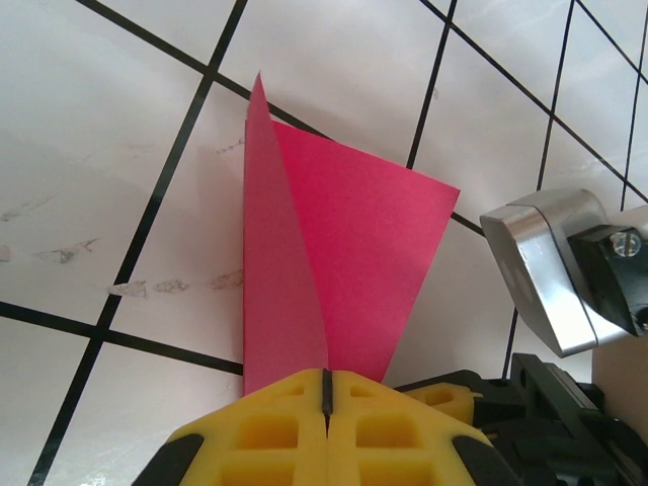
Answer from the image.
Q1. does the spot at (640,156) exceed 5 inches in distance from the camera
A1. Yes

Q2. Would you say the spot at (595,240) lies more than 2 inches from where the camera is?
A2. Yes

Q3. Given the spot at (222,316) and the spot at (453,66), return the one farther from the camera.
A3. The spot at (453,66)

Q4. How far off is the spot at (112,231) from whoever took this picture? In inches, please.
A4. About 5.1 inches

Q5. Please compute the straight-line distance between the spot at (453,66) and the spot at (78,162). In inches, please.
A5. About 7.4 inches

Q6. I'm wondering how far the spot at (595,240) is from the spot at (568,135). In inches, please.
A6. About 8.5 inches

